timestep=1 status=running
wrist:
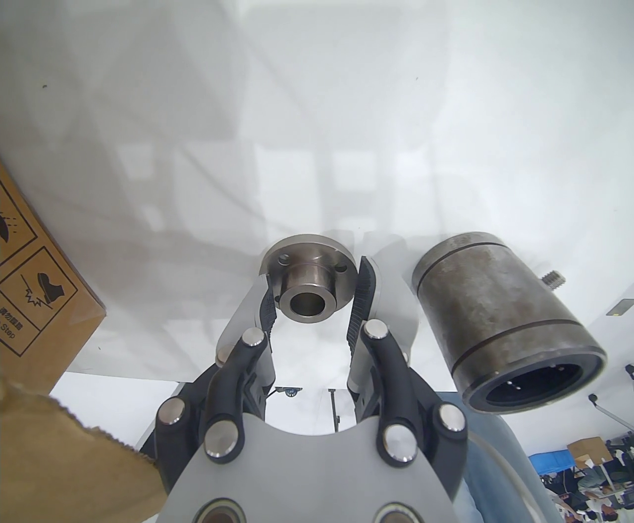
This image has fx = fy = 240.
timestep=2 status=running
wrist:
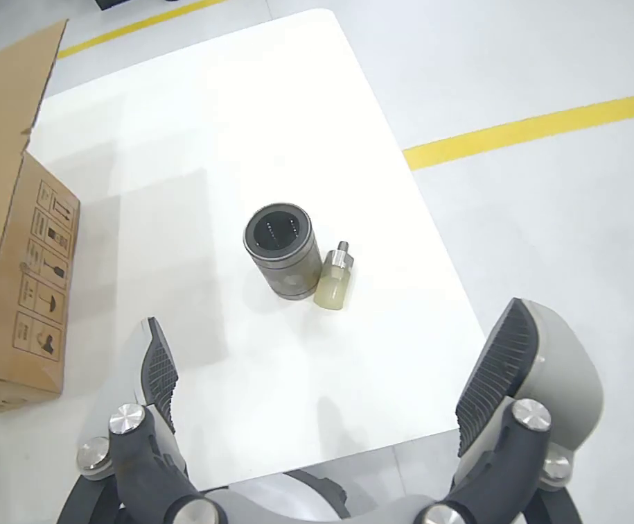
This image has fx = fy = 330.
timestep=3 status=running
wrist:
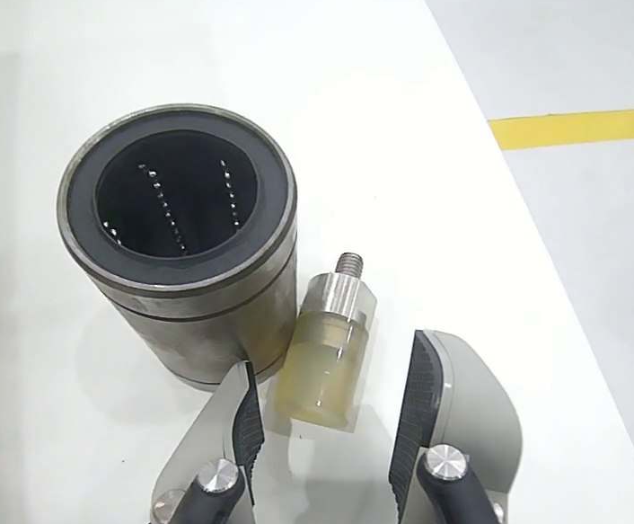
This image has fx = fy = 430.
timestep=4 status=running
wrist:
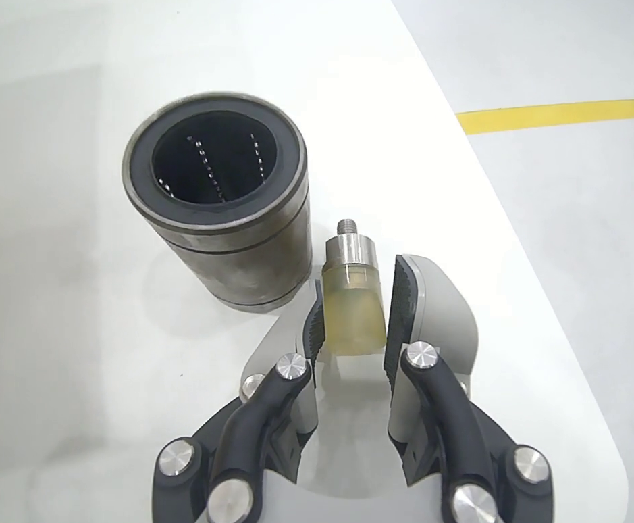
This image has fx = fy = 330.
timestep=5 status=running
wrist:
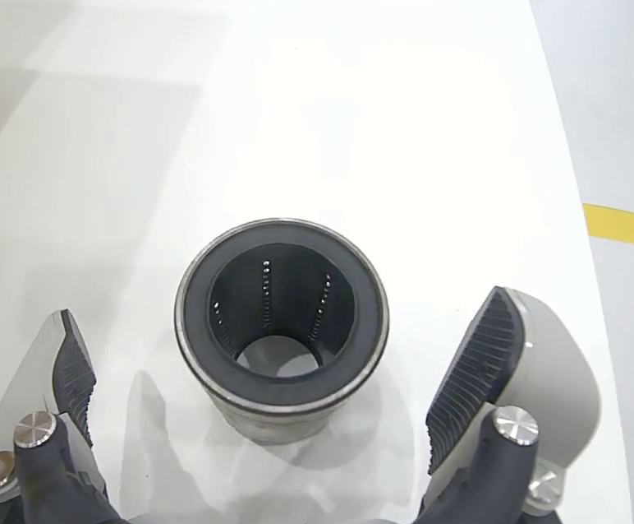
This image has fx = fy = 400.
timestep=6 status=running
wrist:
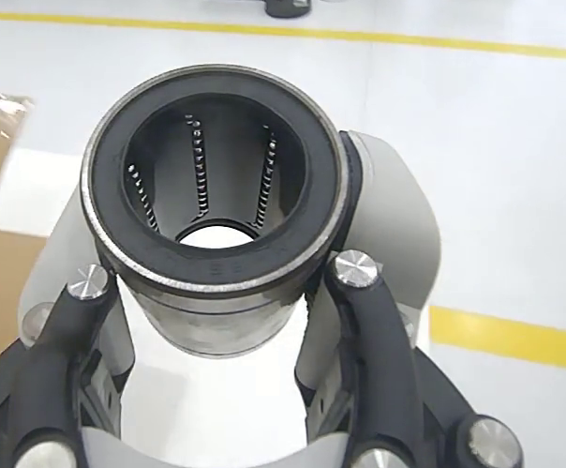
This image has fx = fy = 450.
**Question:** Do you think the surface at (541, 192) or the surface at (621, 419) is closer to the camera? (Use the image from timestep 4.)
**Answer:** the surface at (621, 419)

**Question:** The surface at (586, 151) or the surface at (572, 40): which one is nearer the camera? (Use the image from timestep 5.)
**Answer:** the surface at (586, 151)

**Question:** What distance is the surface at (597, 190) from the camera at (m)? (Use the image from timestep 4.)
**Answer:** about 0.95 metres

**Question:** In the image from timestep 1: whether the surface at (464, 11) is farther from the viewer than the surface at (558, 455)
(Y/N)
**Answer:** N

